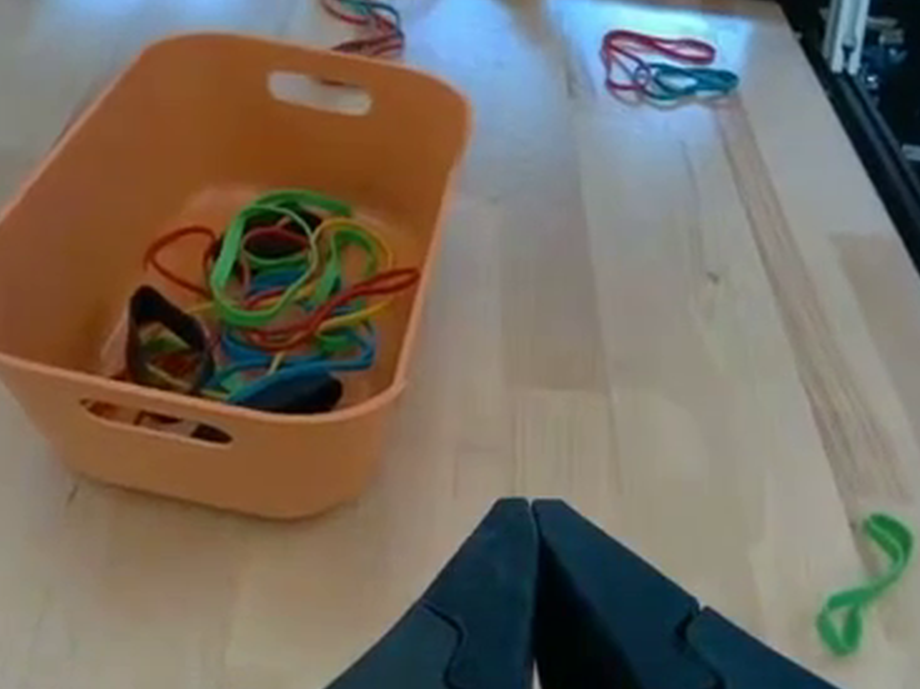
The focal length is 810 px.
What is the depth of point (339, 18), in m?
0.541
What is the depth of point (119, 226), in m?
0.341
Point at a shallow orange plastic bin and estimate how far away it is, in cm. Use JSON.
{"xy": [189, 139], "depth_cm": 37.4}
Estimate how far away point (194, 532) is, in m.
0.288
